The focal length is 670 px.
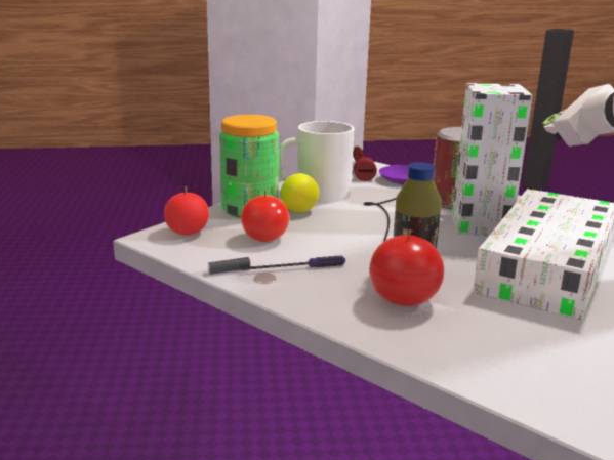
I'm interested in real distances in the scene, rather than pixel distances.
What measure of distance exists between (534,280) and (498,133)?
226 millimetres

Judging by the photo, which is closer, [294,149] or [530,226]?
[530,226]

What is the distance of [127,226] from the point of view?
2842mm

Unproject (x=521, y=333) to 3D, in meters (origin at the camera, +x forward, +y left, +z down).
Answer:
(0.683, -0.214, 0.103)

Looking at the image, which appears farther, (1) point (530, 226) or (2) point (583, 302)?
(1) point (530, 226)

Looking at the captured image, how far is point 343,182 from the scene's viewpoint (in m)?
1.025

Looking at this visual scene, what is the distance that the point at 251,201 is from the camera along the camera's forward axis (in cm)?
86.3

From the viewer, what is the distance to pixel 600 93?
101.1cm

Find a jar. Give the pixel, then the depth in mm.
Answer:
(247, 160), 915 mm

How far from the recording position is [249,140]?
2.972 feet

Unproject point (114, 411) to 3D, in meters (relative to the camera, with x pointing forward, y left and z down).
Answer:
(1.694, 0.496, 0.467)

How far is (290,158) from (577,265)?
202.7cm

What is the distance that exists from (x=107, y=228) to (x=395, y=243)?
7.587 ft

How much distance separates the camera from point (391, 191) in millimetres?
1082

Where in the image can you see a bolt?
(363,165)

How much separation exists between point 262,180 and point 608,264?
17.85 inches

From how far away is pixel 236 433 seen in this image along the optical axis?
1634 millimetres

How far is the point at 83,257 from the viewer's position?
2542 mm

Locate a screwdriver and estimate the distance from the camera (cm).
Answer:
[311,263], 80.3 cm

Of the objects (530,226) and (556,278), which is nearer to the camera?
(556,278)

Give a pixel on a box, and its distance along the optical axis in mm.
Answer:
(546, 252), 734 mm
